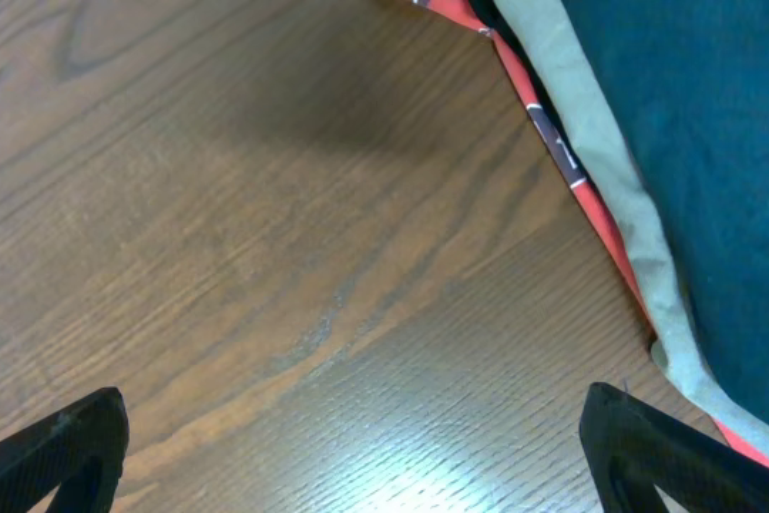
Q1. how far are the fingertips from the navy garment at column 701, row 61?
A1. around 20.8cm

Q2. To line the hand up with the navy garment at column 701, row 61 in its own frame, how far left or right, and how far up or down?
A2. 14.5cm to the right and 6.5cm up

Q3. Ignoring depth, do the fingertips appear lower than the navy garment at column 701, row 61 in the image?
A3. yes

